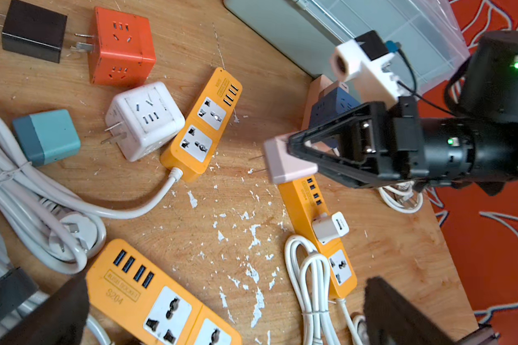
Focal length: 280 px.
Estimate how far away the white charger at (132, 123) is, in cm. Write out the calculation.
Physical size ≈ 7.6 cm
Edges: (111, 137), (173, 100)
Apparent size = √((173 - 111)² + (137 - 100)²) = 72 px
Distance = focal length × physical size / apparent size = 280 × 7.6 / 72 = 29.6 cm
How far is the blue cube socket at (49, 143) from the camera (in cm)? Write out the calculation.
Physical size ≈ 4.4 cm
Edges: (39, 113), (55, 161)
Apparent size = √((55 - 39)² + (161 - 113)²) = 51 px
Distance = focal length × physical size / apparent size = 280 × 4.4 / 51 = 24.2 cm
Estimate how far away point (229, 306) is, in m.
0.306
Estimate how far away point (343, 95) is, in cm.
43.5
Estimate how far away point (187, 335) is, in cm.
24.5
